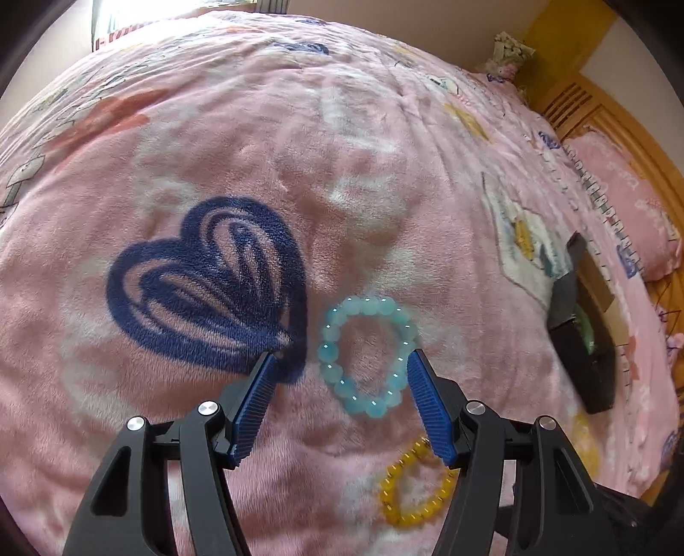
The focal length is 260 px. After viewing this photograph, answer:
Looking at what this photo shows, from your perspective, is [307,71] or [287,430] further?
[307,71]

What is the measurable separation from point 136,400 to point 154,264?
75mm

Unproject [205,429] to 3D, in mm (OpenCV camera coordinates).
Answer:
(-40, 40, 63)

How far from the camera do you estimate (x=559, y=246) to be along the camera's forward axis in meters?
0.29

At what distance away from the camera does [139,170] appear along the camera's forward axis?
13.9cm

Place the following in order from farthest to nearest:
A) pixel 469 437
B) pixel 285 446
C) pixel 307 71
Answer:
pixel 307 71, pixel 285 446, pixel 469 437

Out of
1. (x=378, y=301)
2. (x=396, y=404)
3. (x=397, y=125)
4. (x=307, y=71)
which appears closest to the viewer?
(x=396, y=404)

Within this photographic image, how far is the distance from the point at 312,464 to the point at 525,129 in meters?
1.07

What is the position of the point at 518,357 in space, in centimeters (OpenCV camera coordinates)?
(14.3, 5.0, 17.1)

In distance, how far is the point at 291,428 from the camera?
0.396 ft

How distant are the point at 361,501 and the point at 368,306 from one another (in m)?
0.12

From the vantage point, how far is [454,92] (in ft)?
1.60

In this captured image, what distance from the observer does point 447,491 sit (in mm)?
125

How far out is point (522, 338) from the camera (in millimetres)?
178

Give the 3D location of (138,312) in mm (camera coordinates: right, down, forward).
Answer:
(-108, 9, 111)

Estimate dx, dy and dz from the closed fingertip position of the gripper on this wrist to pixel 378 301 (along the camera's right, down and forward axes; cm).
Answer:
(2.4, -3.1, 3.3)

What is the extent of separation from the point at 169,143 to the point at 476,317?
27.8 cm

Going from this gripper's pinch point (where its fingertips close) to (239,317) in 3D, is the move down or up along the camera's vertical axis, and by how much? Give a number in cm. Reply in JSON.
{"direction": "up", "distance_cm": 2.3}

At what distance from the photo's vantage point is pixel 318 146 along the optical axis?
20.1 centimetres

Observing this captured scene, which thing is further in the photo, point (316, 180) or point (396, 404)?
point (316, 180)

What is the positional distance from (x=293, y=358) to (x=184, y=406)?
2.52 inches

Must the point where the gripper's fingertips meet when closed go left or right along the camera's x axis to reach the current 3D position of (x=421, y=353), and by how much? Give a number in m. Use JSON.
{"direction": "right", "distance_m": 0.036}

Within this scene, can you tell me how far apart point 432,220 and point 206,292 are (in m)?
0.17

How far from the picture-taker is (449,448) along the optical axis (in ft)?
0.21

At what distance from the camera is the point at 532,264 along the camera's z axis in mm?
239

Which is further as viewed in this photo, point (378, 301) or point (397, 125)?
point (397, 125)

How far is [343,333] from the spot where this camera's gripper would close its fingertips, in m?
0.02
